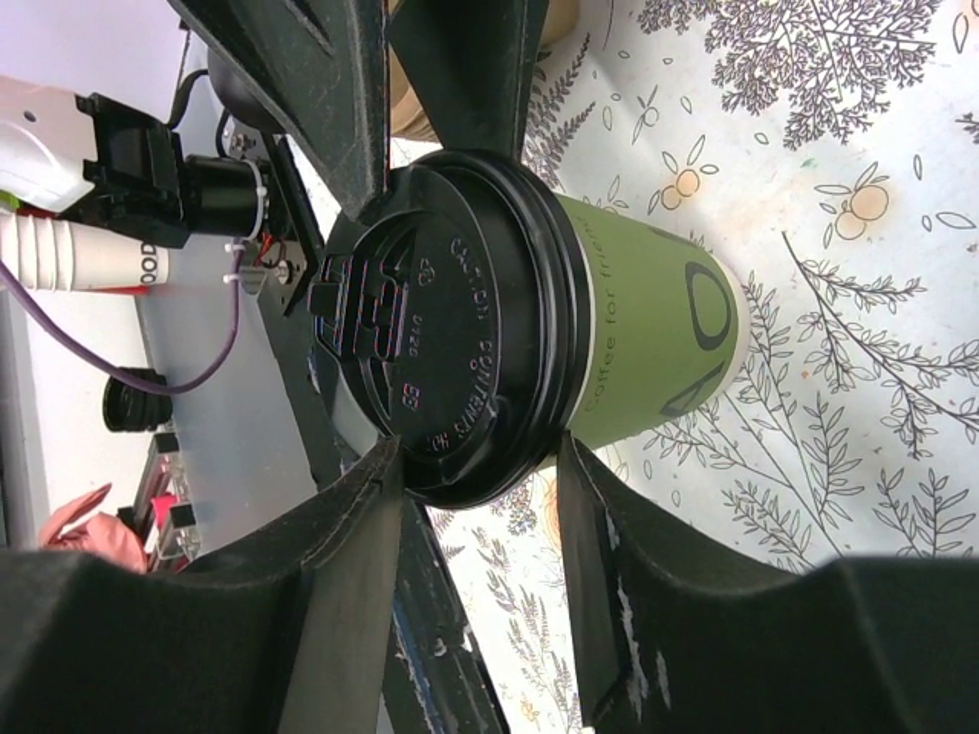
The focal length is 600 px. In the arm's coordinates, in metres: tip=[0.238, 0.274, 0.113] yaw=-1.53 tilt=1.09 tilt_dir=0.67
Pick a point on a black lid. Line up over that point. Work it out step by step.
Black lid: at (447, 306)
Spot straight below the gripper: (484, 450)
Gap right in the picture ~ 0.006 m, ignoring height (the point only appears left of the landing spot because of the viewpoint)
Gap up in the picture ~ 0.035 m
Picture right, in the arm's axes = (cos(yaw), sin(yaw)) = (cos(-1.53), sin(-1.53)) = (0.041, -0.999)
Picture up, in the arm's axes = (-sin(yaw), cos(yaw)) = (0.999, 0.041)
Move = gap right * picture right + gap up * picture up = 0.006 * (0.041, -0.999) + 0.035 * (0.999, 0.041) = (0.035, -0.005) m
New position = tip + move = (0.238, 0.274) + (0.035, -0.005) = (0.273, 0.269) m
Distance to move = sqrt(0.035**2 + (-0.005)**2) = 0.035 m
Lined up to begin with (within 0.02 m)? 0.035 >= 0.02, so no
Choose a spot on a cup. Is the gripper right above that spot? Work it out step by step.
Cup: at (505, 314)
Spot straight below the gripper: (484, 450)
Gap right in the picture ~ 0.023 m
Gap up in the picture ~ 0.033 m
Picture right, in the arm's axes = (cos(yaw), sin(yaw)) = (cos(-1.53), sin(-1.53)) = (0.041, -0.999)
Picture up, in the arm's axes = (-sin(yaw), cos(yaw)) = (0.999, 0.041)
Move = gap right * picture right + gap up * picture up = 0.023 * (0.041, -0.999) + 0.033 * (0.999, 0.041) = (0.034, -0.022) m
New position = tip + move = (0.238, 0.274) + (0.034, -0.022) = (0.272, 0.252) m
Distance to move = sqrt(0.034**2 + (-0.022)**2) = 0.040 m
Lined up (within 0.02 m)? 0.040 >= 0.02, so no
